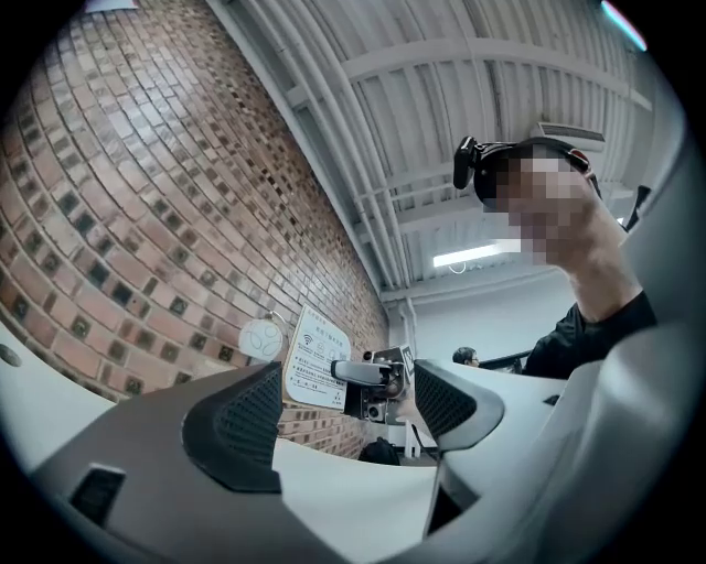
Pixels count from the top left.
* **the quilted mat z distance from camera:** no quilted mat in view
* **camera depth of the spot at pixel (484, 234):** 220 centimetres
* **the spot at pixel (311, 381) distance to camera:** 18 centimetres
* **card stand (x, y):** (313, 370)
